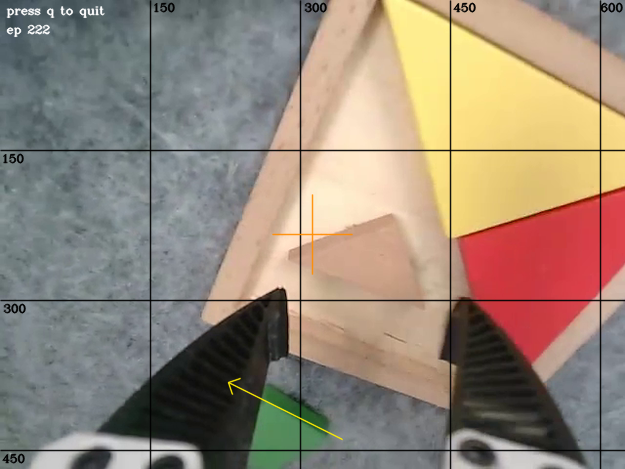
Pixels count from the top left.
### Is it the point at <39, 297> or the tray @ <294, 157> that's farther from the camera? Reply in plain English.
The farther one is the point at <39, 297>.

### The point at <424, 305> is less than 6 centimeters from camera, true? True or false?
False.

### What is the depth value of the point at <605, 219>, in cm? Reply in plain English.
Close to 13 centimeters.

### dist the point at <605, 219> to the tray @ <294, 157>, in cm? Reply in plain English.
Somewhere around 9 centimeters.

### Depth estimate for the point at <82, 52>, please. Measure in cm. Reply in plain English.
Somewhere near 12 centimeters.

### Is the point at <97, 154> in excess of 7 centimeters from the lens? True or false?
True.

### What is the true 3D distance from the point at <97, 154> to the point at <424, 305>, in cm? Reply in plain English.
About 11 centimeters apart.

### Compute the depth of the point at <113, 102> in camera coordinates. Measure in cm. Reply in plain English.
Maybe 12 centimeters.

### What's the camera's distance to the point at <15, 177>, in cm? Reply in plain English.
It's roughly 13 centimeters from the lens.

